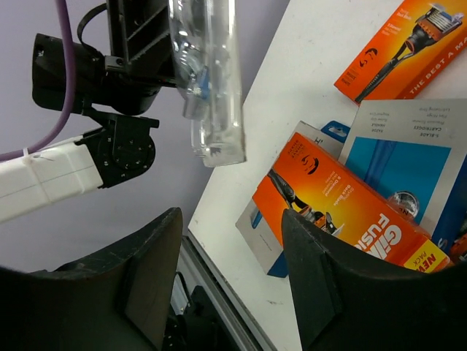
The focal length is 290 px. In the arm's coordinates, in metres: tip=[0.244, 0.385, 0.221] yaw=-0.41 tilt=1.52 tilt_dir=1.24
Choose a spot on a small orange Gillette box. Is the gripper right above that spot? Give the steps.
Small orange Gillette box: at (424, 36)
Spot straight below the gripper: (423, 278)
Gap right in the picture ≈ 0.098 m
Gap up in the picture ≈ 0.229 m
Picture right, in the arm's axes = (cos(yaw), sin(yaw)) = (cos(-0.41), sin(-0.41)) = (0.917, -0.399)
Picture up, in the arm's axes = (-sin(yaw), cos(yaw)) = (0.399, 0.917)
Move = gap right · picture right + gap up · picture up = 0.098 · (0.917, -0.399) + 0.229 · (0.399, 0.917) = (0.181, 0.171) m
Goal = tip + move = (0.244, 0.385) + (0.181, 0.171) = (0.425, 0.556) m
Distance to move = √(0.181² + 0.171²) = 0.249 m
Lined up (within 0.02 m)? 0.249 ≥ 0.02, so no
